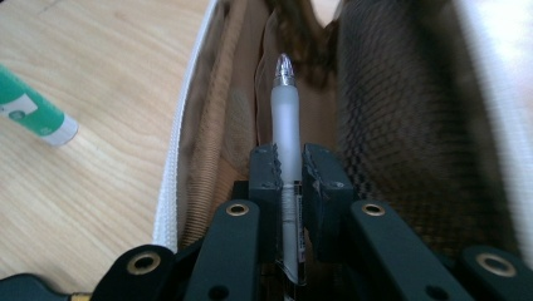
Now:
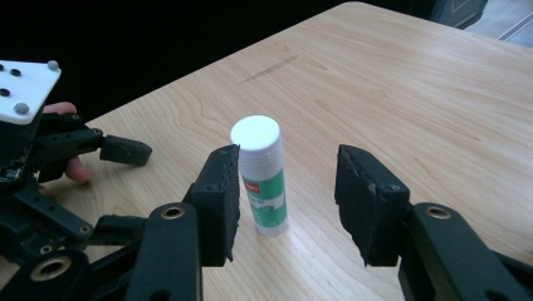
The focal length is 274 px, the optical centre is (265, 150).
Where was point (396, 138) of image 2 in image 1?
[183, 30]
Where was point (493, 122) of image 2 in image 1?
out of view
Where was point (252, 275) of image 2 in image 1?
[42, 180]
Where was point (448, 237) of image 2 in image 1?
on the gripper
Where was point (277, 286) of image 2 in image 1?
[64, 181]
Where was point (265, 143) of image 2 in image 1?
moved
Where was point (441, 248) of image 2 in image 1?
on the gripper
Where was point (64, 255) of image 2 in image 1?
on the gripper
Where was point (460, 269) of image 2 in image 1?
on the gripper
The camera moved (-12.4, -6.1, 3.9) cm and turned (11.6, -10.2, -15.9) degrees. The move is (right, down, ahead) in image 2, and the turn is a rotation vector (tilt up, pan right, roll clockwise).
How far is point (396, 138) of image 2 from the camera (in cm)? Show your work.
In image 1: (183, 30)
Lens distortion: small
Corrected for the turn = (183, 30) rotated by (-11.6, 10.2, 15.9) degrees = (262, 84)
Disparity in x = 262 - 396 = -134 px
Pixels from centre = 262 - 265 = -3 px
Depth = (focal length * move right - pixels from centre * move ahead) / disparity = (274 * (-12.4) - (-3) * 3.9) / (-134) = (-3397.6 - (-11.7)) / (-134) = -3385.9 / (-134) = 25.3 cm
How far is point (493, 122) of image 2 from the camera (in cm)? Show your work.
In image 1: out of view, so can't triangulate
Estimated depth: about 25.1 cm
